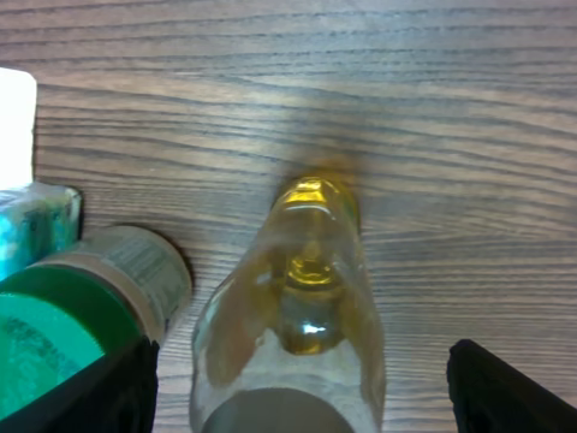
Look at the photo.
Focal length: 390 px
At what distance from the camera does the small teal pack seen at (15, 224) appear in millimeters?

164 millimeters

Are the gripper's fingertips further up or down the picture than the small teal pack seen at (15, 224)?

down

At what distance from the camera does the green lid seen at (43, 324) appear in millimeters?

131 millimeters

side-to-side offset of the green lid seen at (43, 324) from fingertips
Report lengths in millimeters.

left by 91 millimeters

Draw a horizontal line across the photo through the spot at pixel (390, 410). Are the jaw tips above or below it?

above

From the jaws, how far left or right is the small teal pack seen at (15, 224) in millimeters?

left by 127 millimeters

